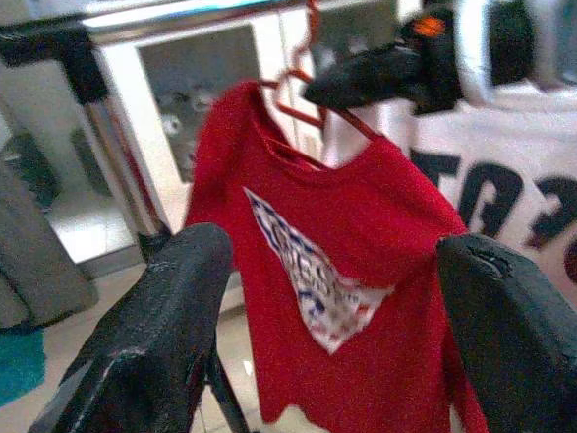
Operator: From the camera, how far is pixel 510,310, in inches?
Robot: Approx. 2.7 inches.
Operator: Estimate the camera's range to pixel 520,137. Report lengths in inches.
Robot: Approx. 16.0 inches.
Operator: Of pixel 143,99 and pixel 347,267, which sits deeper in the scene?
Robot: Pixel 143,99.
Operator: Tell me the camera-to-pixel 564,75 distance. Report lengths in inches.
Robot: Approx. 7.9 inches.
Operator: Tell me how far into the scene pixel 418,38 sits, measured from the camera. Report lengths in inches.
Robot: Approx. 8.8 inches.
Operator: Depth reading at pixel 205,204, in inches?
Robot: Approx. 19.5 inches.
